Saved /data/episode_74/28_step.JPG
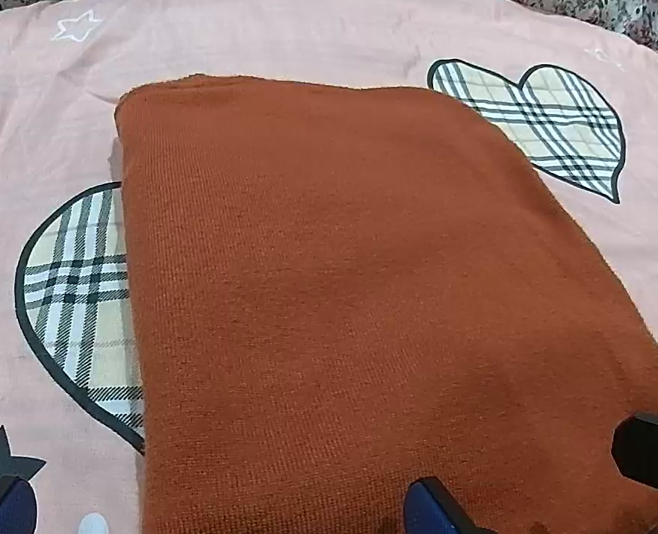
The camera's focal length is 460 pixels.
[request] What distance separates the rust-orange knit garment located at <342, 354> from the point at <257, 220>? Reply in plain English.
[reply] Best guess: 2.6in.
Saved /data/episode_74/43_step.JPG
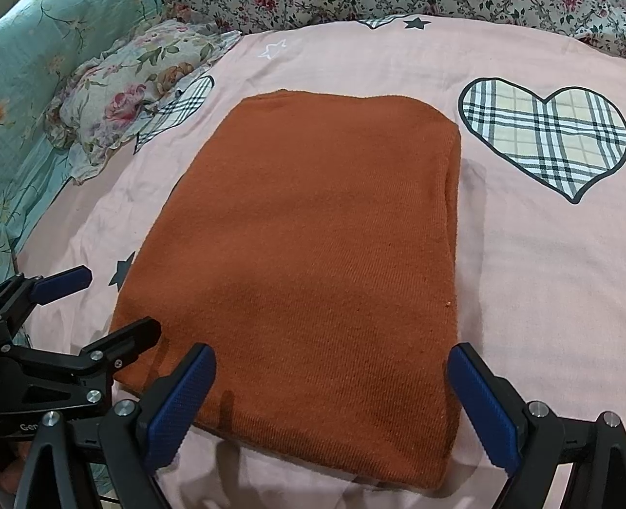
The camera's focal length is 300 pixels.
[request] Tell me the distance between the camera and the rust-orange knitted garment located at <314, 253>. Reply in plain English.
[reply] I'd say 6.7in.
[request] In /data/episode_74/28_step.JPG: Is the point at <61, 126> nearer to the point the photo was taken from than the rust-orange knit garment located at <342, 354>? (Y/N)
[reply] N
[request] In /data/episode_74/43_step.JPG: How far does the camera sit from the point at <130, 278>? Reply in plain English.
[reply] Somewhere near 7.9in.
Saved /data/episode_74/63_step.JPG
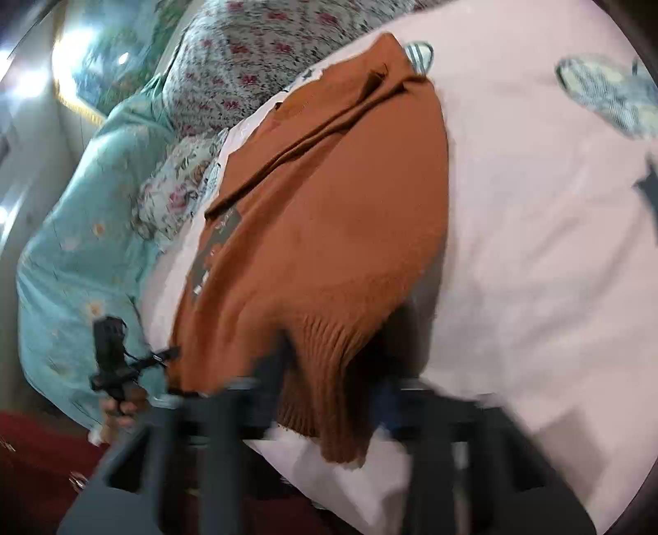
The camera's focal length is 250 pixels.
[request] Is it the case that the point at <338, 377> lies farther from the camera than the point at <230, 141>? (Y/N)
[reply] N
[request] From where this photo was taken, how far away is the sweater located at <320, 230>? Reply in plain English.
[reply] Roughly 7.9in from the viewpoint.
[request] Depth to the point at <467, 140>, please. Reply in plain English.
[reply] Roughly 5.2in from the viewpoint.
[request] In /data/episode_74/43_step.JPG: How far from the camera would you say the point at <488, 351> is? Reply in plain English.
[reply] I'd estimate 5.4in.
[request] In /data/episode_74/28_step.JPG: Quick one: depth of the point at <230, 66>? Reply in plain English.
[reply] Maybe 13.7in.
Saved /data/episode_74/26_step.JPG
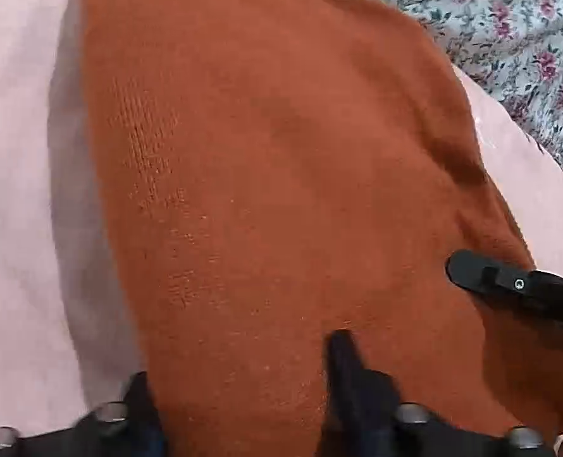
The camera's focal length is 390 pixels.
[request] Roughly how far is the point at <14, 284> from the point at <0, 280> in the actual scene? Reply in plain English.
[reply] approx 0.2in
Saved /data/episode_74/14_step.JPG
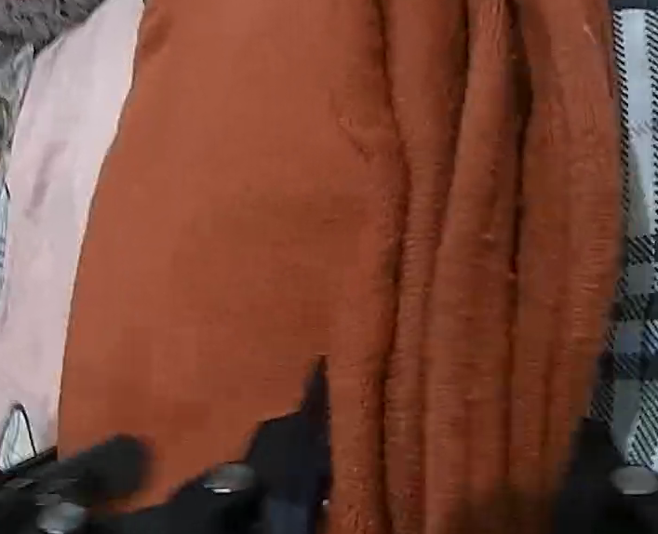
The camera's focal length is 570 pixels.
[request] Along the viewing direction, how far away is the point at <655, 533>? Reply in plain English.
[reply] Maybe 2.4in.
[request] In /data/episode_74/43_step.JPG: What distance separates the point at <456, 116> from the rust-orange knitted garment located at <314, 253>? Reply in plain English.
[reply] Best guess: 9.0in.
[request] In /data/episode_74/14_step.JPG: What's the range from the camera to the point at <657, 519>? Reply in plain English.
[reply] I'd say 2.5in.
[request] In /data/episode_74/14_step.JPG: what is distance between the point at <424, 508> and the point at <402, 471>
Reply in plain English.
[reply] roughly 0.3in
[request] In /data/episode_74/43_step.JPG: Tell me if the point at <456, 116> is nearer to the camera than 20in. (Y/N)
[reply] Y
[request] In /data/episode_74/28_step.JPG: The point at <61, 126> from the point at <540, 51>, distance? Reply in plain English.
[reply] They're about 19.3in apart.
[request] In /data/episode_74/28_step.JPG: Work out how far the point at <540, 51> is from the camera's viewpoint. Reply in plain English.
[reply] Close to 17.6in.
